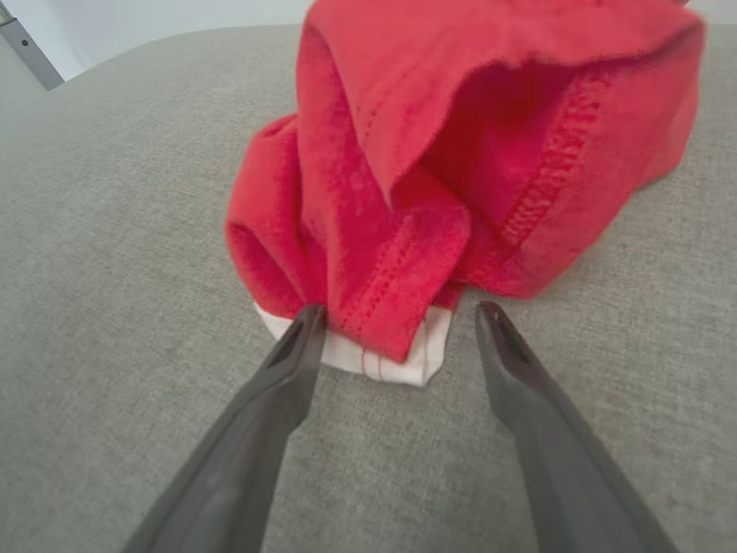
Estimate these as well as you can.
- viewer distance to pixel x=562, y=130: 2.6 in
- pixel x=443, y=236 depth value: 3.6 in
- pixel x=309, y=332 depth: 3.9 in
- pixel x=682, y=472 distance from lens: 2.6 in
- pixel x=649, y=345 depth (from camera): 3.3 in
